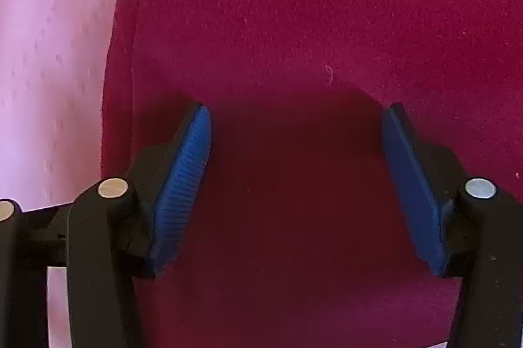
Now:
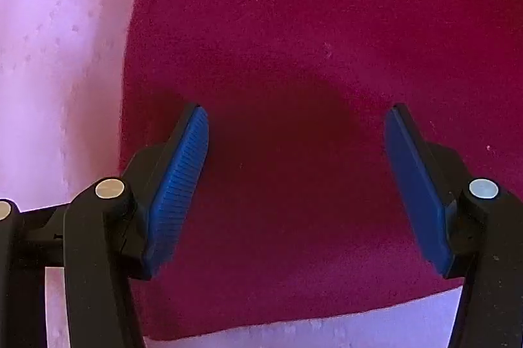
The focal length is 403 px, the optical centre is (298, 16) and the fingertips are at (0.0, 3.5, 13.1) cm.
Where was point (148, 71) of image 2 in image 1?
[131, 100]
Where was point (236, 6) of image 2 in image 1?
[231, 24]
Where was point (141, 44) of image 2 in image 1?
[122, 73]
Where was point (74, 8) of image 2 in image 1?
[57, 37]
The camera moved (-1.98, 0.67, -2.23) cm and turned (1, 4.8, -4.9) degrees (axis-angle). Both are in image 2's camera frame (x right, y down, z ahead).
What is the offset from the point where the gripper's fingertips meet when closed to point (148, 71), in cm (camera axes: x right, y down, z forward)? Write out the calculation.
Same point in image 1: (131, 100)
Lens distortion: too large to triangulate
Depth ≈ 15.4 cm
Right of the camera ≈ -6.1 cm
Down from the camera ≈ 2.2 cm
Offset = (right, down, depth) - fingertips = (-6.1, 2.2, 15.4) - (0.0, 3.5, 13.1) = (-6.1, -1.3, 2.3) cm
Between the fingers? no
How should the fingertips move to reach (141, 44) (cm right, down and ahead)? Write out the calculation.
Same point in image 1: (122, 73)
Lens distortion: too large to triangulate
Depth ≈ 16.2 cm
Right of the camera ≈ -6.7 cm
Down from the camera ≈ 1.2 cm
Offset = (right, down, depth) - fingertips = (-6.7, 1.2, 16.2) - (0.0, 3.5, 13.1) = (-6.7, -2.3, 3.1) cm
Between the fingers? no
